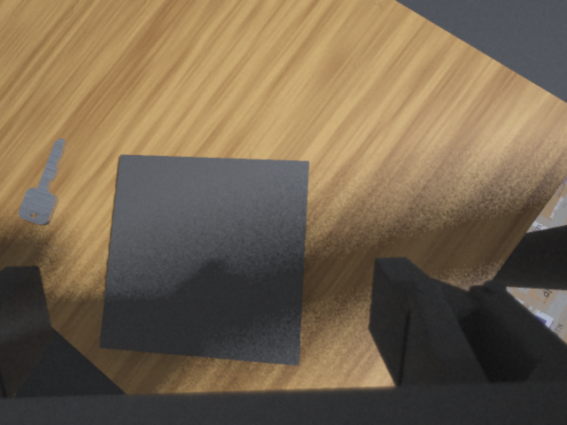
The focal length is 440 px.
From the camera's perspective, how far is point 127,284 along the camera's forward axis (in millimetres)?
240

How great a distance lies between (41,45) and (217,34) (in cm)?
11.4

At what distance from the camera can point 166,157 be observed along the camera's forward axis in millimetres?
249

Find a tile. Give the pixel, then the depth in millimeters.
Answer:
(207,258), 240 millimeters

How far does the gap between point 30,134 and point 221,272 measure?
0.485 feet

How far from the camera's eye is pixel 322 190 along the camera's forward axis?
247mm

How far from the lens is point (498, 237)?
238 mm

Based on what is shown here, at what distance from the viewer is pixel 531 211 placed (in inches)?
9.41

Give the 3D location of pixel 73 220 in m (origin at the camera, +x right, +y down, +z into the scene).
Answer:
(-0.124, 0.005, 0.252)

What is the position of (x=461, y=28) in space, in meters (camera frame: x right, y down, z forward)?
(0.101, -0.105, 0.258)

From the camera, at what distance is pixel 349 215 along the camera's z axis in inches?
9.60

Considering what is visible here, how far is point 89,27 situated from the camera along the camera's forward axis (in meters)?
0.270

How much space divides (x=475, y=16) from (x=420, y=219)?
4.83 inches

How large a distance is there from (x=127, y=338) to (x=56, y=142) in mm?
124

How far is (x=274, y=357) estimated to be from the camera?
23.0cm

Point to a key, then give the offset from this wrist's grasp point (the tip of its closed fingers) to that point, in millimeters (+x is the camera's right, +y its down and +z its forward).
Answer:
(42,194), offset (-122, -34, 134)
